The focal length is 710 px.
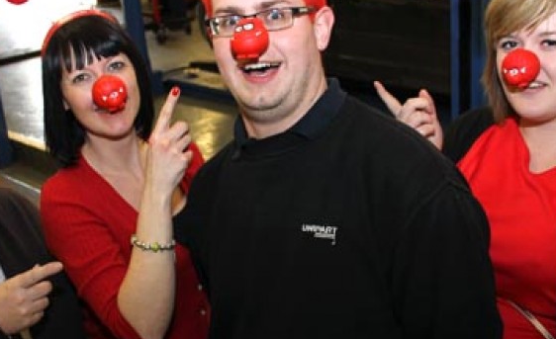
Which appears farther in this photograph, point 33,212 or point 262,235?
point 33,212

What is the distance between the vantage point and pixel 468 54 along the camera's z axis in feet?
10.2

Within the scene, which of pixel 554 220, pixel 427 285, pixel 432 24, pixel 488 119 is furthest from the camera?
pixel 432 24

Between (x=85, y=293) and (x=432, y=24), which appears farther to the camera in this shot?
(x=432, y=24)

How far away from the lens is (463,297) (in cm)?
121

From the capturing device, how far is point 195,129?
5.38 metres

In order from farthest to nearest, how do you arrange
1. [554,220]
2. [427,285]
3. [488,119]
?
[488,119]
[554,220]
[427,285]

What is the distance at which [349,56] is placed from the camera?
16.9 ft

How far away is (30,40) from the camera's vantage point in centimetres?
941

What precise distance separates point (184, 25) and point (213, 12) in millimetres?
7593

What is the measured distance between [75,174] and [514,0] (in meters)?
1.09

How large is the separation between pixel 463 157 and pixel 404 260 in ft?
1.92

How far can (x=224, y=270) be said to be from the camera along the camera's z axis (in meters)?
1.40

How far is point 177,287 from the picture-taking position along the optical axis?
174 cm

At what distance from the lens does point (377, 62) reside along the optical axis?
4978 mm

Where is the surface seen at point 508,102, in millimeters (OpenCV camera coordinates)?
(546, -160, 1692)

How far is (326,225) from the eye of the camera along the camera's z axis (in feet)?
4.09

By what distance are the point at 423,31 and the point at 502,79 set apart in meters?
3.18

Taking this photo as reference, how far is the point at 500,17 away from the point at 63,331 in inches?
50.3

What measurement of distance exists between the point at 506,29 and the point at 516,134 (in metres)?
0.26

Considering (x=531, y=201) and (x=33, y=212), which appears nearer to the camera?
(x=531, y=201)

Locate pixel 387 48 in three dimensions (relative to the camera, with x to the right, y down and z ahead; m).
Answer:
(0.75, -0.83, 4.87)

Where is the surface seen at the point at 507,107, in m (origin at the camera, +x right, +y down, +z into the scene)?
(0.55, -0.15, 1.70)
